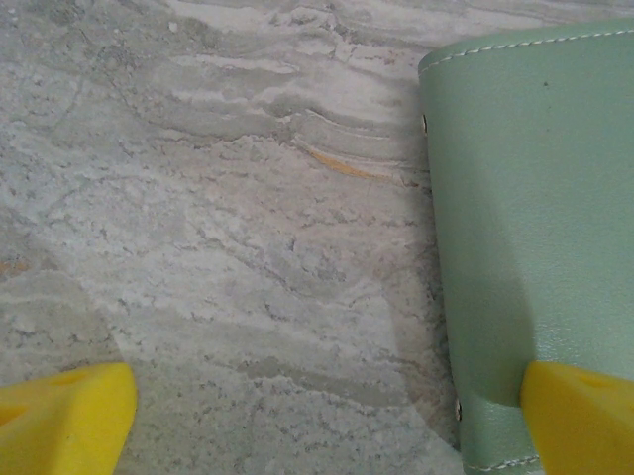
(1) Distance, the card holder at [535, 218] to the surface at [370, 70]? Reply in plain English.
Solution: approx 2.3 inches
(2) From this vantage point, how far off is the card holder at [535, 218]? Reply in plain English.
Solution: I'd say 3.5 inches.
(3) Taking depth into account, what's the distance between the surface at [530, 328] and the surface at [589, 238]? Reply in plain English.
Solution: Just about 1.0 inches.
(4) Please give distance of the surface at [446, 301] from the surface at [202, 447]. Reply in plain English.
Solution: It comes to 2.8 inches.
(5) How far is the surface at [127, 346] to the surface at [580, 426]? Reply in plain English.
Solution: Best guess: 4.0 inches.
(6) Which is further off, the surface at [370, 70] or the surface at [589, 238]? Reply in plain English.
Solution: That's the surface at [370, 70].
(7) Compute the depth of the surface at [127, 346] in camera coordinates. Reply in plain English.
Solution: Close to 3.8 inches.
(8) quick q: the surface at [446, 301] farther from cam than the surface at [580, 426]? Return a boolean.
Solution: true
